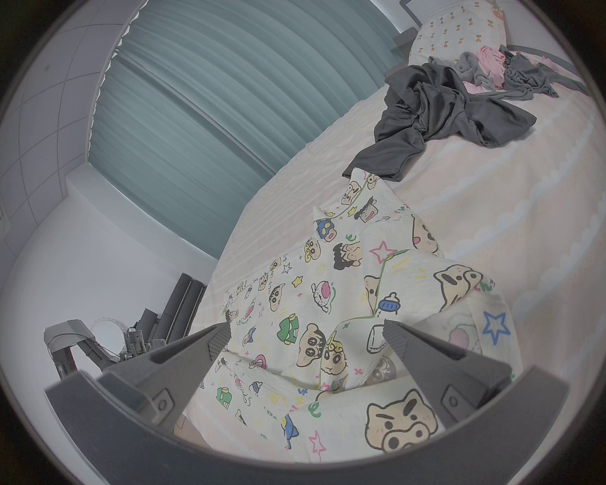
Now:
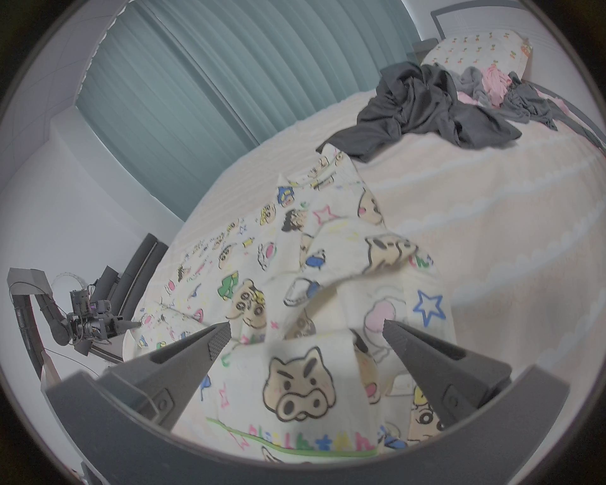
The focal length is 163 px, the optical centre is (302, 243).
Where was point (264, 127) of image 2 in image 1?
[276, 155]
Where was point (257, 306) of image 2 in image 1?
[335, 354]
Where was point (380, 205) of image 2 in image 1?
[430, 229]
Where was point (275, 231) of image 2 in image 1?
[326, 269]
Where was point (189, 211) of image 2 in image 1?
[220, 248]
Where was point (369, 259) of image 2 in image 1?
[443, 297]
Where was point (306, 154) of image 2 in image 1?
[330, 179]
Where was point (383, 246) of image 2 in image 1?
[453, 281]
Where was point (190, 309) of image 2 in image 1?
[249, 355]
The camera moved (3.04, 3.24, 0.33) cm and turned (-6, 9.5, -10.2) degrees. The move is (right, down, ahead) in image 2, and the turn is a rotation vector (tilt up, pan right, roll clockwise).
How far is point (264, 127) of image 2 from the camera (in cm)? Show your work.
Match in image 1: (276, 155)
Lens distortion: too large to triangulate
Depth ≈ 115.3 cm
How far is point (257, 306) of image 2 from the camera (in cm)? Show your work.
Match in image 1: (335, 354)
Lens distortion: too large to triangulate
Depth ≈ 13.7 cm
